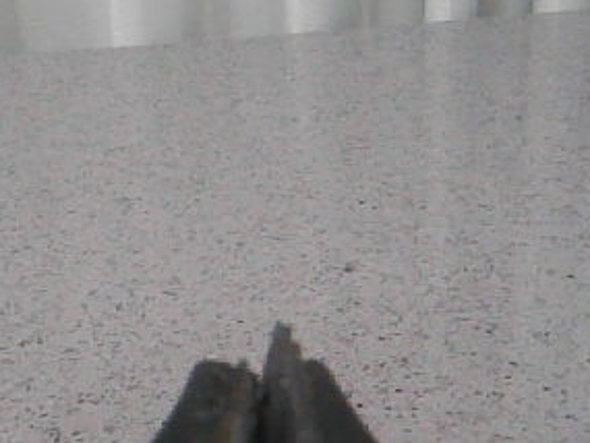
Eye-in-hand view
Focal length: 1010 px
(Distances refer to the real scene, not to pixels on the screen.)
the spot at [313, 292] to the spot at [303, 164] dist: 13.3 cm
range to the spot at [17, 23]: 75.6 cm
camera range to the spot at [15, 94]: 67.7 cm
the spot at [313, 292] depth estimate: 45.0 cm
